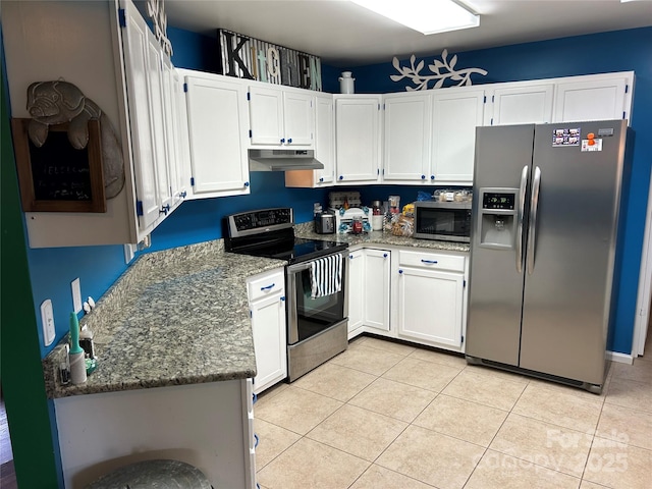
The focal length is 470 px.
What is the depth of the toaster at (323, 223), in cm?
437.9
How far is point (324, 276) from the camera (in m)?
3.584
